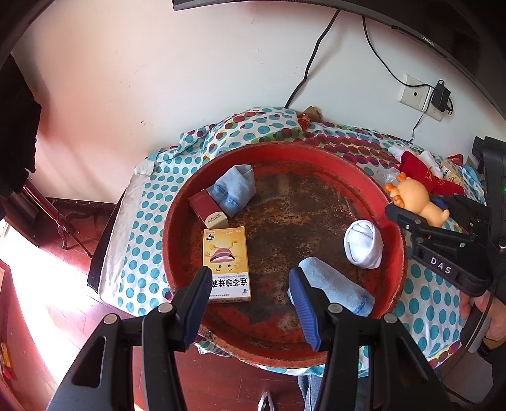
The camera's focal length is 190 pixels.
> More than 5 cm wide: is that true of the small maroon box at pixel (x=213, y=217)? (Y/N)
N
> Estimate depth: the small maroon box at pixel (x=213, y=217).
24.1 cm
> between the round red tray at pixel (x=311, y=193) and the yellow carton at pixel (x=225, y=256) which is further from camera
the round red tray
